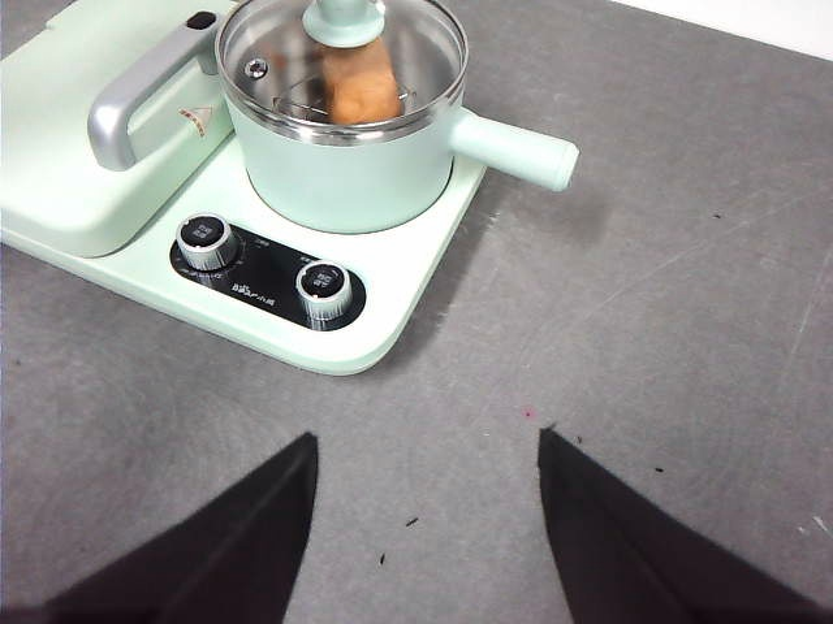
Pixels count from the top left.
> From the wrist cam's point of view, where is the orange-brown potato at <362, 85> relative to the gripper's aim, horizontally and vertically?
4.0 cm left / 7.0 cm up
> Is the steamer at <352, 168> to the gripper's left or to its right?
Left
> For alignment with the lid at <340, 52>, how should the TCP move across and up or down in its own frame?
5.3 cm left / 8.9 cm up
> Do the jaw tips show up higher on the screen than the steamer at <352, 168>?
No
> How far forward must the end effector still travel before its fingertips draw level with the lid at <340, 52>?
28.6 cm
